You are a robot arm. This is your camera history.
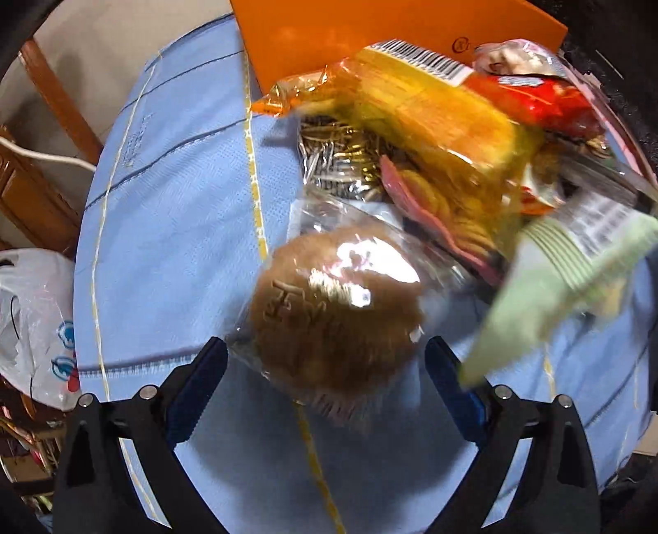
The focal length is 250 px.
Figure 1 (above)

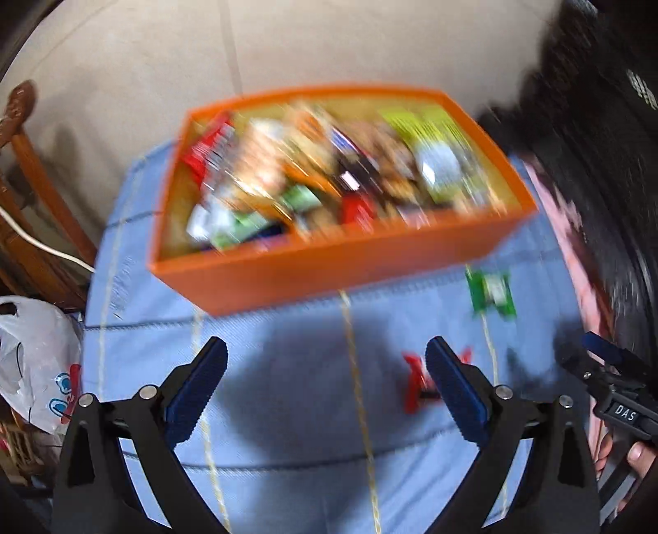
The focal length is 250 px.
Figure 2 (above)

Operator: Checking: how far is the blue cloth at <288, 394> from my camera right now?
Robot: around 221 mm
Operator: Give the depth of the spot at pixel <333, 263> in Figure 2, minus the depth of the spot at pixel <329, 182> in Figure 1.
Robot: 54 mm
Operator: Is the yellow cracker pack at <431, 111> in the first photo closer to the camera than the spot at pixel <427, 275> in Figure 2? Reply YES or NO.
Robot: YES
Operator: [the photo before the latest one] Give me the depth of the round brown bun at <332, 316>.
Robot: around 97 mm
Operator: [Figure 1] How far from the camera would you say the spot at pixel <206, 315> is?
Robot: around 133 mm
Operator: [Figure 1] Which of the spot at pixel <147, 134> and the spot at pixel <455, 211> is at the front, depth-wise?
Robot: the spot at pixel <455, 211>
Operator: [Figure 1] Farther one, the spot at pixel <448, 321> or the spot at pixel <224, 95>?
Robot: the spot at pixel <224, 95>
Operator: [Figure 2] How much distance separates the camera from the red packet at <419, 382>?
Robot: around 225 mm
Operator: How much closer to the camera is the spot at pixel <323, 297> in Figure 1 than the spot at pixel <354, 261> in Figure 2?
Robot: 90 mm
